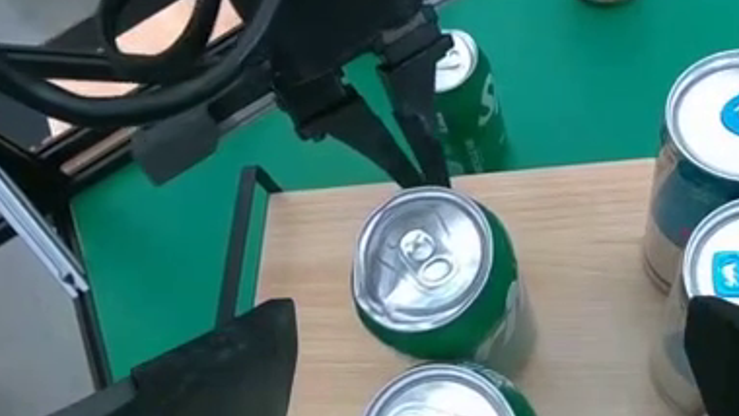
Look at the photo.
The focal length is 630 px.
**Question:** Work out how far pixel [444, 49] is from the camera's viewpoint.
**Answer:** approx. 25.1 cm

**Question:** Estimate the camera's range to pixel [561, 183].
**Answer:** approx. 35.7 cm

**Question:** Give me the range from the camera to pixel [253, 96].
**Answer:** approx. 25.8 cm

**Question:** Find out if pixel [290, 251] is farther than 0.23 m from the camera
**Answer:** yep

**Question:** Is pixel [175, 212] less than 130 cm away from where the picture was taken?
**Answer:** yep

